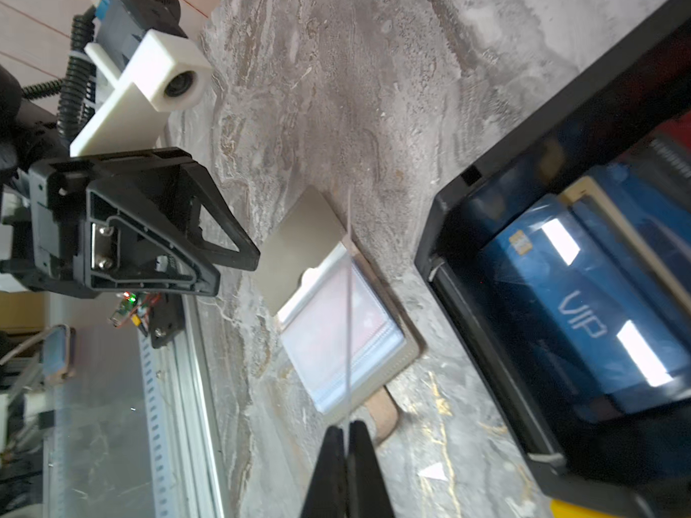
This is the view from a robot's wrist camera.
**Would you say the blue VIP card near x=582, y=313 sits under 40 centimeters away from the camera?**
yes

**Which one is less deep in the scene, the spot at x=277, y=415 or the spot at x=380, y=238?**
the spot at x=380, y=238

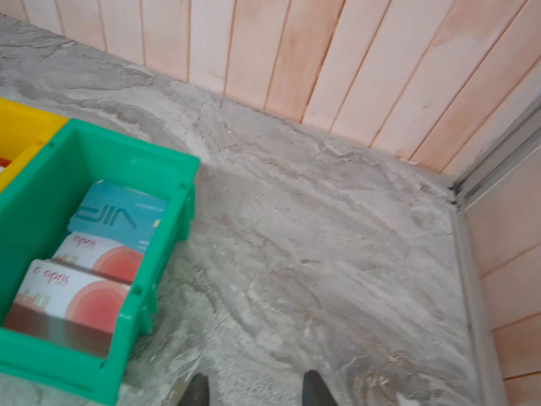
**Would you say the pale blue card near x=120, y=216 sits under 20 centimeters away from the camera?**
no

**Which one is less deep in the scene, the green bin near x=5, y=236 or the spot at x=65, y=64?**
the green bin near x=5, y=236

